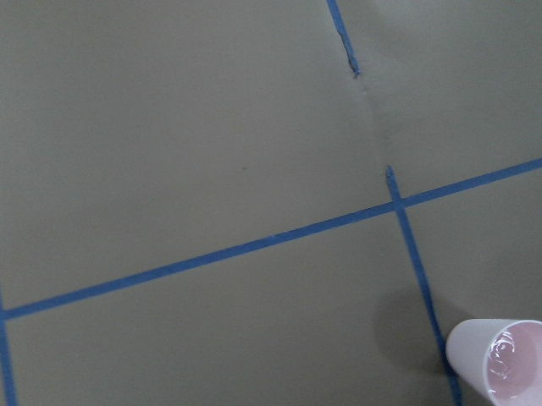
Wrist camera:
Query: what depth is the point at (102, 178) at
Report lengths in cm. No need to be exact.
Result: 40 centimeters
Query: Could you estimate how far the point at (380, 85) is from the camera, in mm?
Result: 430 millimeters
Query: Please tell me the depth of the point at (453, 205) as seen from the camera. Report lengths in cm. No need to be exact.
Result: 41 centimeters
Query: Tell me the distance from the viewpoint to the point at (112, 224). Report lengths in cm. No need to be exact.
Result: 39 centimeters
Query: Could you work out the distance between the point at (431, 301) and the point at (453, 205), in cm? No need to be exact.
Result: 10 centimeters
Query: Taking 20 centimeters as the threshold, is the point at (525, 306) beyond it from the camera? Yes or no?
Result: yes
